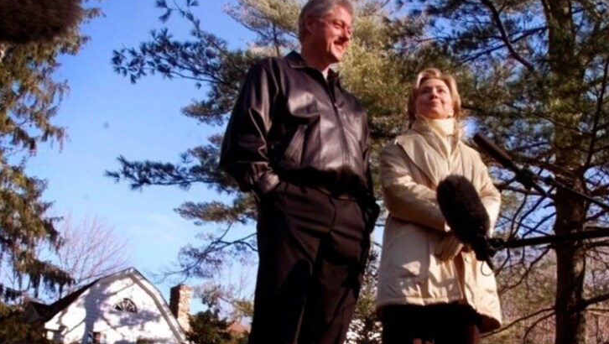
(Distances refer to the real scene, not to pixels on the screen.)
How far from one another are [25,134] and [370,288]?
9.51 meters

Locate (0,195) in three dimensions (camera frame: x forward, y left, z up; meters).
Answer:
(16.97, 6.61, -0.50)

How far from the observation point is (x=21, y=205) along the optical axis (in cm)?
1728

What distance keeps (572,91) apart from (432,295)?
4743 mm

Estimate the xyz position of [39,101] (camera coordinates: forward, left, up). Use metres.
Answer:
(17.99, 6.11, 1.61)

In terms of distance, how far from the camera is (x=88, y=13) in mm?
18777

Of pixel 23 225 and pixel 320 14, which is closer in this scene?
pixel 320 14

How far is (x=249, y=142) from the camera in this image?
7.75ft

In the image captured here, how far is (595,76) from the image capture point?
6823 millimetres

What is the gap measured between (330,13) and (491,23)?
5.74 metres

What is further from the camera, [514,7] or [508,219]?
[508,219]

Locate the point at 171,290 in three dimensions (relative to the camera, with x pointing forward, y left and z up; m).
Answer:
(24.47, 4.17, -3.72)

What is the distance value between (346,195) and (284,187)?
23 centimetres

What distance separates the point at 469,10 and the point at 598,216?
2.57 metres

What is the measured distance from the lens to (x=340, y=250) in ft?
7.88

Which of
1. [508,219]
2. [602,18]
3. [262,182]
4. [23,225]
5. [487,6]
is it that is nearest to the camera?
[262,182]

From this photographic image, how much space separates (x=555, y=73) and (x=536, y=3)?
4.68 ft

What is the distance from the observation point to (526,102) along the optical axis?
723 cm

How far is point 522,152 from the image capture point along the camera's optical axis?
7.93 metres

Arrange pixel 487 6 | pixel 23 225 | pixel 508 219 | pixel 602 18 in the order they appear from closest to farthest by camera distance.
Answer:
pixel 602 18 < pixel 487 6 < pixel 508 219 < pixel 23 225

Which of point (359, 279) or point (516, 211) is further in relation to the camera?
point (516, 211)

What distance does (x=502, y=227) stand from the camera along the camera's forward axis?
9.67 metres

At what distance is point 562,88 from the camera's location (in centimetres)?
668
